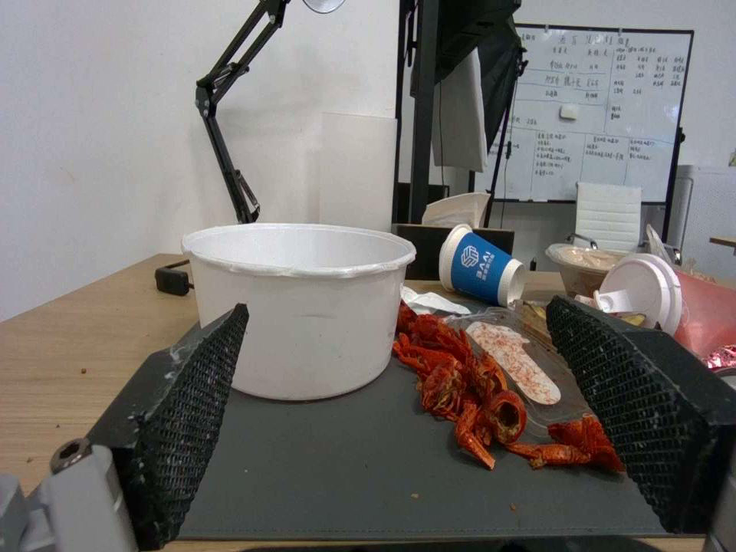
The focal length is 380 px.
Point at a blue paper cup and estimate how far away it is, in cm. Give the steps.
Location: (476, 269)
Opposite edges: (440, 251), (524, 279)
Apparent span = √((524 - 440)² + (279 - 251)²) = 89 px
Real span ≈ 13.8 cm
Distance = focal length · real span / apparent span = 380 · 13.8 / 89 = 58.9 cm
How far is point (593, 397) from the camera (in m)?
0.11
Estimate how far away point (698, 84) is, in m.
2.51
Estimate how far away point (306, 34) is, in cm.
70.6
